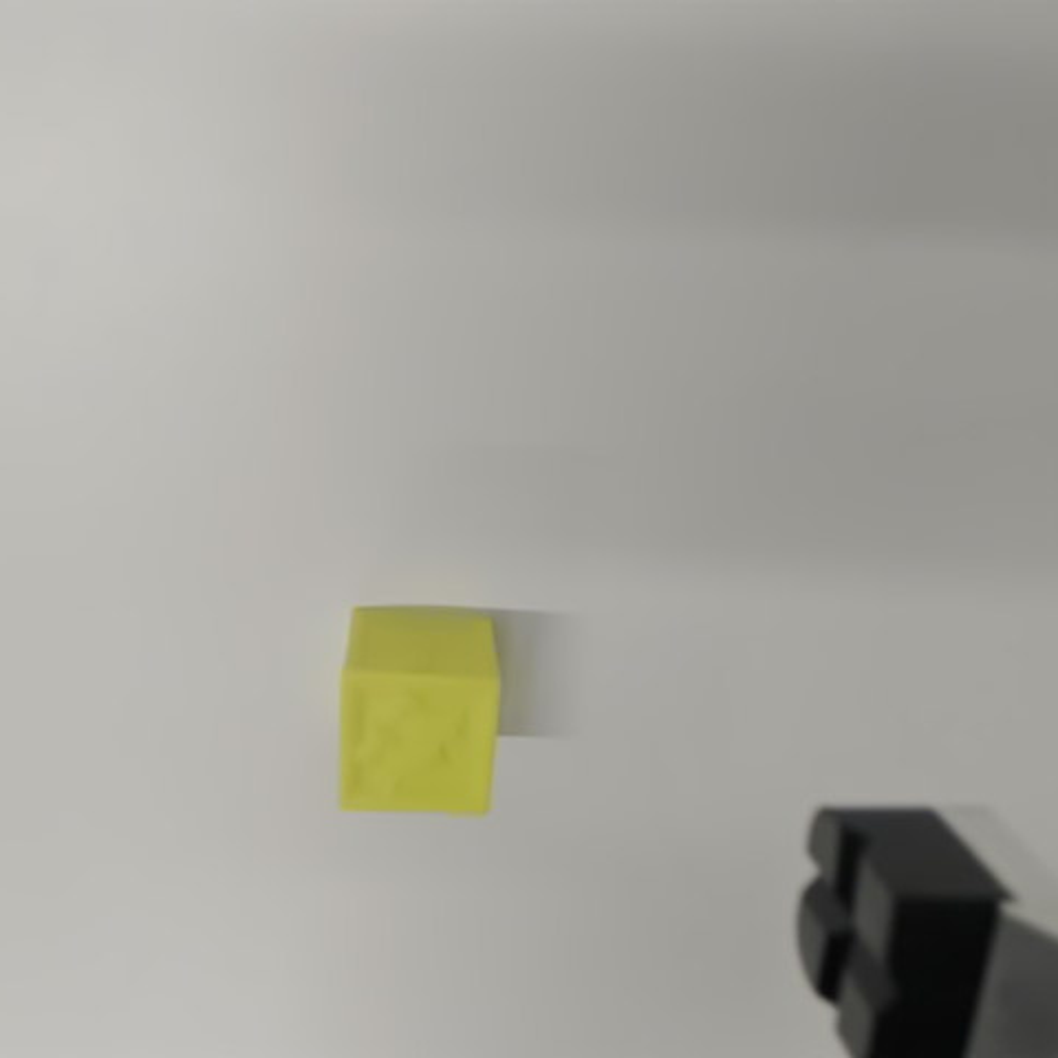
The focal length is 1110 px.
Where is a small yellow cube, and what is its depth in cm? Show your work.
Pixel: (419, 695)
Opposite edges: (420, 609), (420, 810)
Span in pixels = 810 - 609 = 201 px
Physical span ~ 7.6 cm
Depth = focal length * physical span / span in pixels = 1110 * 7.6 / 201 = 42.0 cm
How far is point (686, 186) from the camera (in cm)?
37.7
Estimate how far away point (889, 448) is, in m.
0.40
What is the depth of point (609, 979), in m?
0.48
